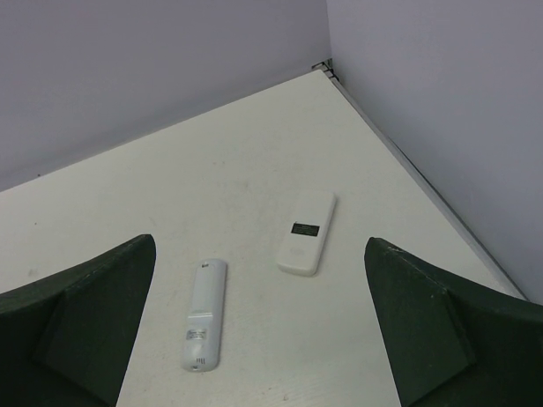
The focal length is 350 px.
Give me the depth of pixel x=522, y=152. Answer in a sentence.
From where the picture was taken, pixel x=522, y=152 is about 12.9 in away.
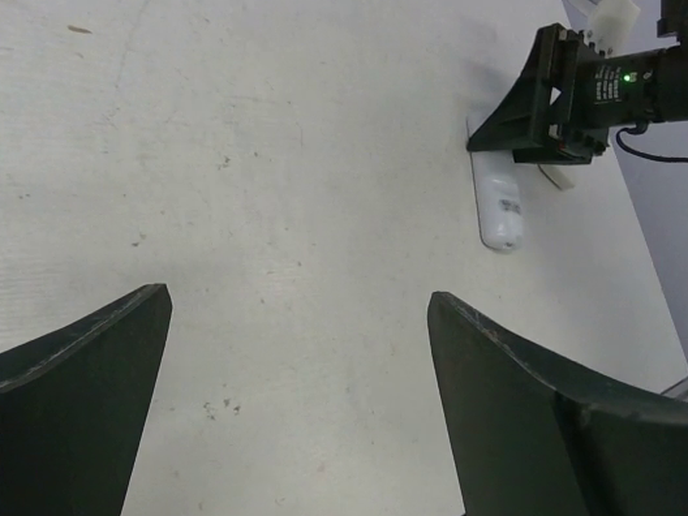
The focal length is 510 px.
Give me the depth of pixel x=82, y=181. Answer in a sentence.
From where the picture was taken, pixel x=82, y=181 is about 10.4 in away.
